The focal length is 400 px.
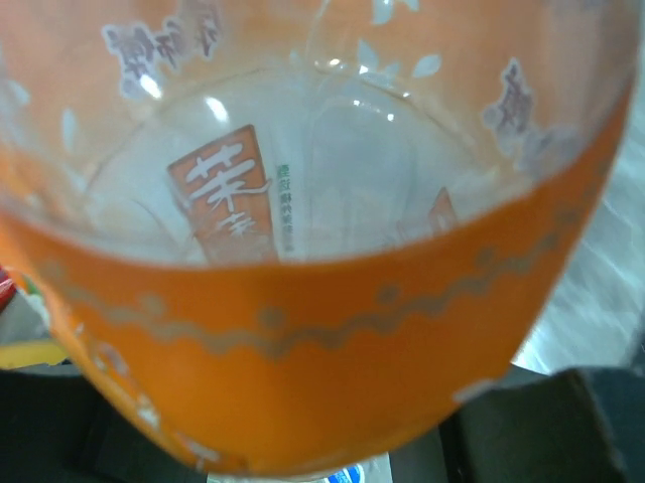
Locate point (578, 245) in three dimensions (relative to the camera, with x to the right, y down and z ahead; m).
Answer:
(0.156, 0.001, 0.237)

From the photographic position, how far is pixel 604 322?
0.764ft

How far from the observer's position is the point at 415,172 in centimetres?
29.6

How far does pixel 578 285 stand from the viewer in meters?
0.237

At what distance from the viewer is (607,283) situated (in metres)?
0.233

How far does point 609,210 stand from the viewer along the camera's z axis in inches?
9.14

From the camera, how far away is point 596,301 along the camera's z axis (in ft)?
0.768

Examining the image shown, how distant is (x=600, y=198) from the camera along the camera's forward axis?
235 millimetres

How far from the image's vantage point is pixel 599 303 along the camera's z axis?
0.234 m

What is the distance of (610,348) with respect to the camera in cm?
23.2
